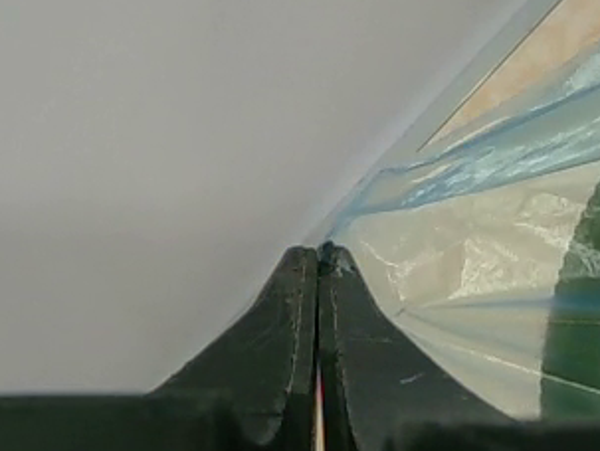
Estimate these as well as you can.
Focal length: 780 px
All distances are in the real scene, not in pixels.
[request] Please estimate how far pixel column 109, row 250 lies from pixel column 195, row 236.
[reply] 0.066 m.
[request] what is distance of pixel column 347, row 117 to the camera
[reply] 0.588 m.
[request] How far apart, point to point, are pixel column 347, row 117 and pixel column 305, row 145?
[reply] 0.038 m.
[request] Please identify which of pixel column 195, row 236 and pixel column 327, row 343 is nearest the camera.
[reply] Pixel column 327, row 343.
[request] Distance of pixel column 92, row 335 relative to pixel column 327, row 343?
[reply] 0.580 m.
[request] What depth does the camera see pixel column 298, row 194 at?
[reply] 0.623 m.
[request] How far away does pixel column 109, row 250 sit from the point where this was shot?
[reply] 0.592 m.
